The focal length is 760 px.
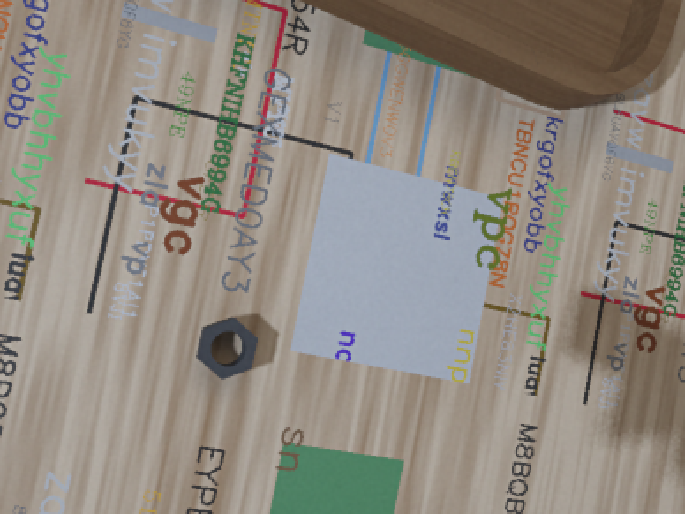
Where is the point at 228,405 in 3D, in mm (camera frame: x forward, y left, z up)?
(276, 42, -54)

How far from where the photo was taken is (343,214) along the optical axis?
0.953 ft

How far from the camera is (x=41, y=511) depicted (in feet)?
0.846

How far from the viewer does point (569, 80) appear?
0.289 meters

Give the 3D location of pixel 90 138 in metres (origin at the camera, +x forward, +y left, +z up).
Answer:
(0.267, 0.089, 0.042)

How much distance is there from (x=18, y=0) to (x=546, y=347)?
238 millimetres

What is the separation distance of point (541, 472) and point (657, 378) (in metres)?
0.067

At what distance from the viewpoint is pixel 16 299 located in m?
0.258

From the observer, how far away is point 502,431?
0.305 meters

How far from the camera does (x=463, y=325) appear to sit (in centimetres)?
30.2

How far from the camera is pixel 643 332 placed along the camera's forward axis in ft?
1.065

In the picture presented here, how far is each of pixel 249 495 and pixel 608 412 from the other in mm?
154

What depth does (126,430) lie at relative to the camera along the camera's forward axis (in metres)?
0.266

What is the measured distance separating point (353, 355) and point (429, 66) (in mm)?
118
